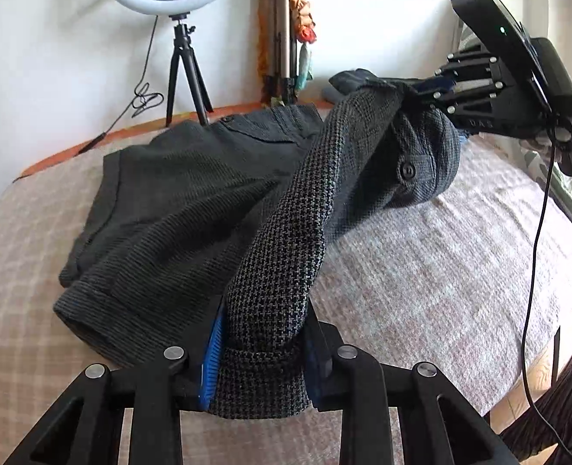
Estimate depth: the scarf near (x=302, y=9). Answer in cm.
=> 36.8
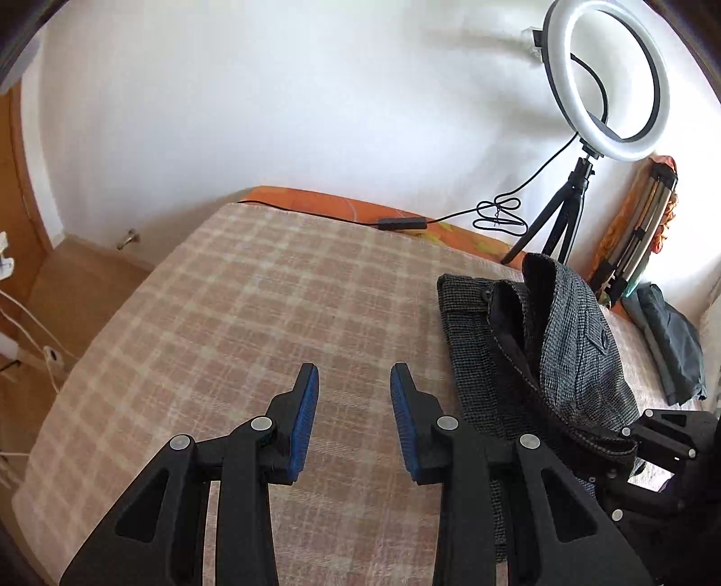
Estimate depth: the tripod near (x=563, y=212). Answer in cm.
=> 30.9
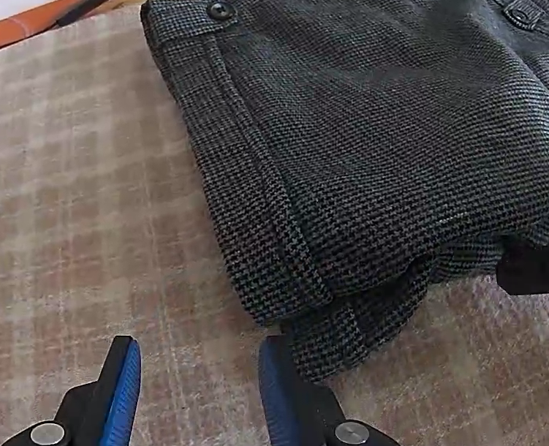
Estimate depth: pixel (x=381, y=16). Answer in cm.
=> 27.0
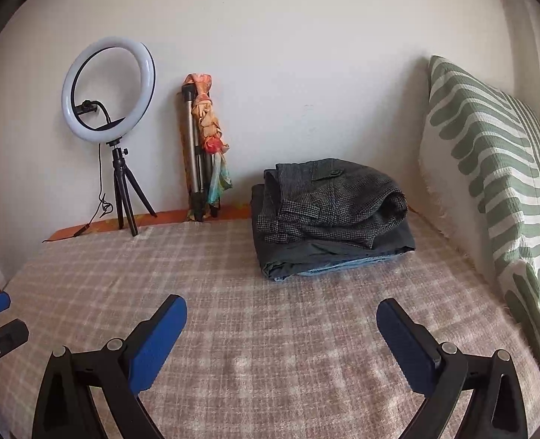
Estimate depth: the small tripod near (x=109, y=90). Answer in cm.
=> 39.7
